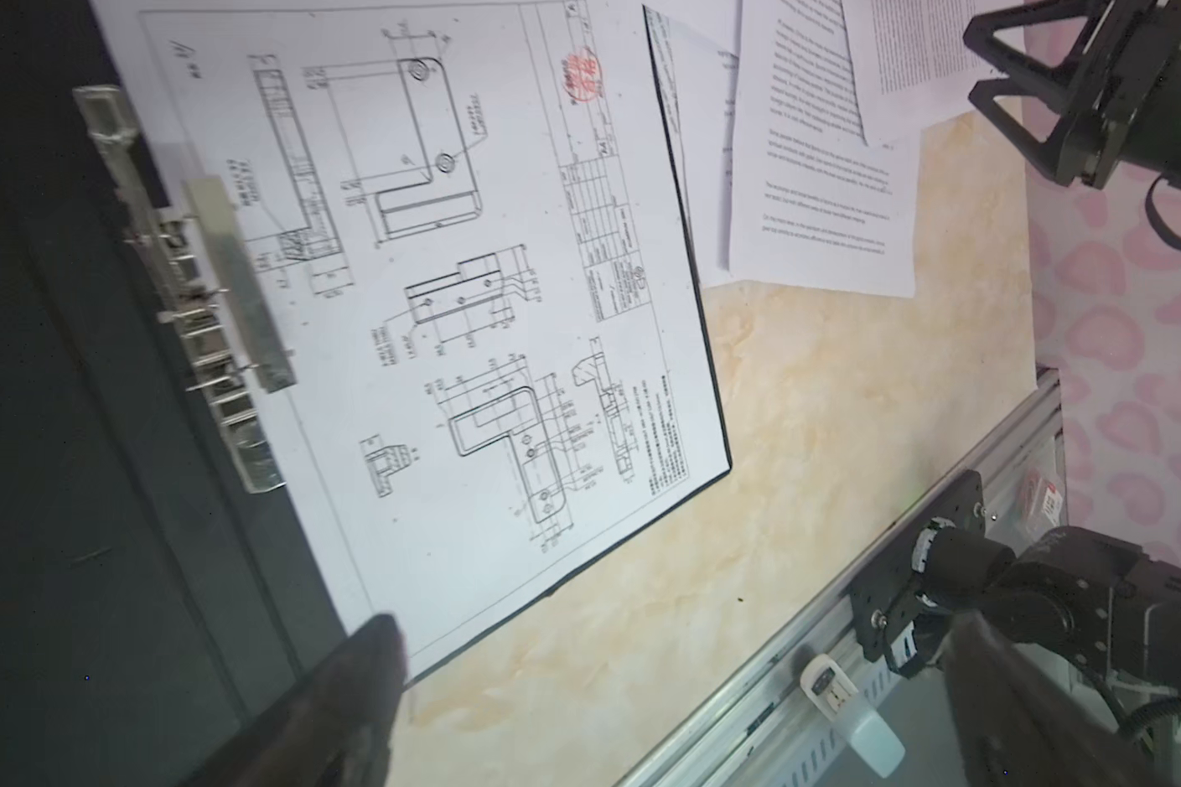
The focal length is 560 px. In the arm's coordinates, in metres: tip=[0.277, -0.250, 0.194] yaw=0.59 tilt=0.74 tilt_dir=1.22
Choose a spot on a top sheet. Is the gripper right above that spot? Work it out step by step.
Top sheet: at (384, 55)
Going straight down, the gripper lands at: (408, 435)
Error right in the image ≈ -0.006 m
Error up in the image ≈ 0.145 m
Image right, in the arm's axes = (cos(yaw), sin(yaw)) = (cos(0.59), sin(0.59)) = (0.831, 0.556)
Image up, in the arm's axes = (-sin(yaw), cos(yaw)) = (-0.556, 0.831)
Move = error right × image right + error up × image up = -0.006 × (0.831, 0.556) + 0.145 × (-0.556, 0.831) = (-0.086, 0.117) m
Target = tip + move = (0.277, -0.250) + (-0.086, 0.117) = (0.191, -0.133) m
Length of the move = √((-0.086)² + 0.117²) = 0.145 m
Lined up (within 0.02 m)? 0.145 ≥ 0.02, so no
